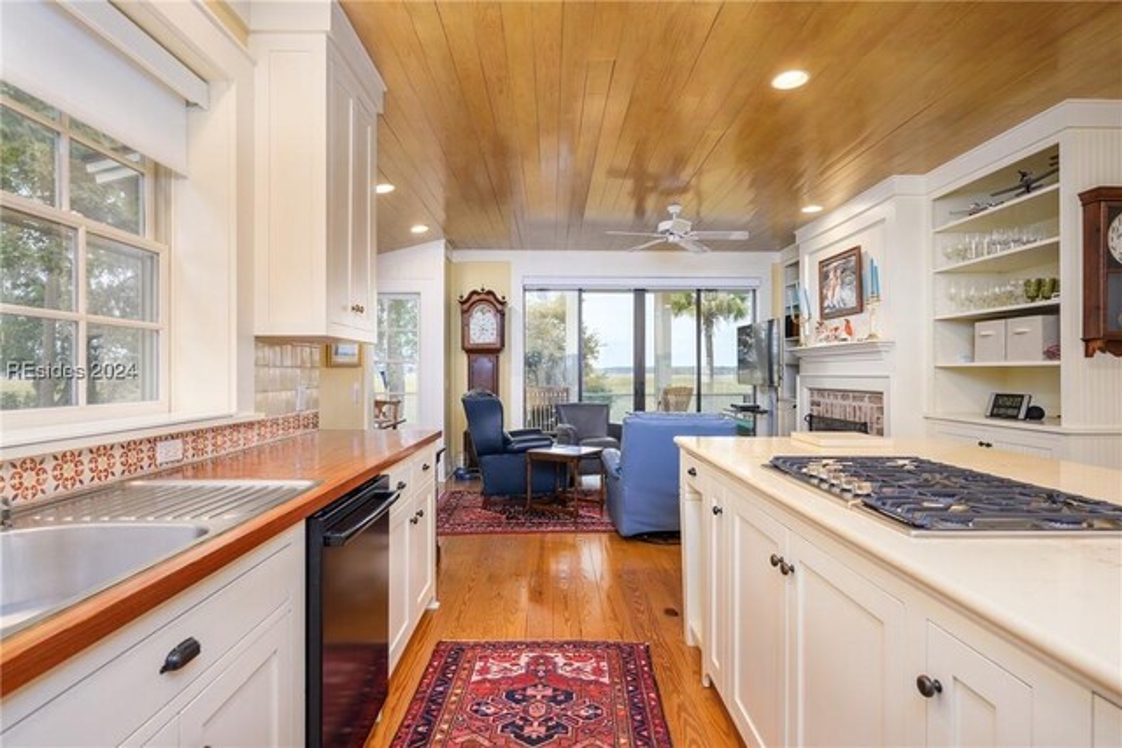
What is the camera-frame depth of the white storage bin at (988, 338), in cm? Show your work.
Edges: (990, 320), (990, 363)
Physical span across the view ~ 26.7 cm
Span in pixels = 363 - 320 = 43 px
Focal length ~ 550 px
Depth = focal length * physical span / span in pixels = 550 * 26.7 / 43 = 341.5 cm
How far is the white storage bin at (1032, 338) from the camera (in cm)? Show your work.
Edges: (1006, 338), (1059, 338)
Physical span across the view ~ 30.1 cm
Span in pixels = 1059 - 1006 = 53 px
Depth = focal length * physical span / span in pixels = 550 * 30.1 / 53 = 312.4 cm
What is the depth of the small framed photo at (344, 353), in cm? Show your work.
Edges: (325, 354), (362, 354)
Physical span across the view ~ 26.3 cm
Span in pixels = 362 - 325 = 37 px
Depth = focal length * physical span / span in pixels = 550 * 26.3 / 37 = 390.9 cm
